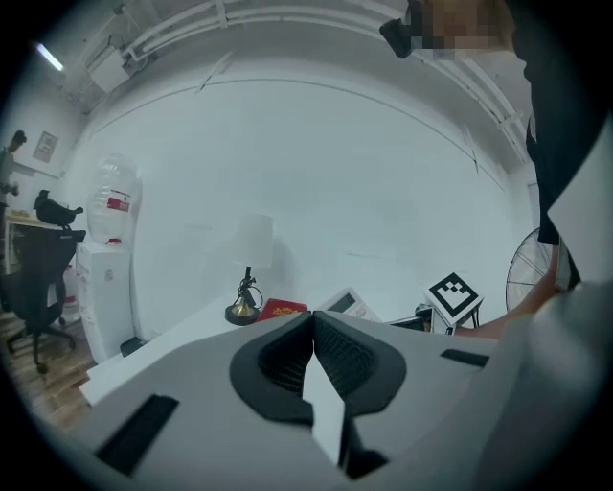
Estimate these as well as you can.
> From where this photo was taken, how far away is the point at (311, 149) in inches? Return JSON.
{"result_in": 26.3}
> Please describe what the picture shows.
A fisheye view past dark gripper fingers shows a white room with a lamp, a red item and a cube bearing a black-and-white marker, a water dispenser and an office chair to the left, and a person partly visible on the right.
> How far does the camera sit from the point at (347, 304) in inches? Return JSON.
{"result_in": 9.1}
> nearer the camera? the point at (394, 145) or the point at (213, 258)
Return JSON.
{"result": "point at (213, 258)"}
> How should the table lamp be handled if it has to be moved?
It should be held by its base and kept upright, taking care not to crush the shade.
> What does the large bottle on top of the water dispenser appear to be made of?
It appears to be made of clear plastic.
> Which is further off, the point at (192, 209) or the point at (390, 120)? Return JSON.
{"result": "point at (390, 120)"}
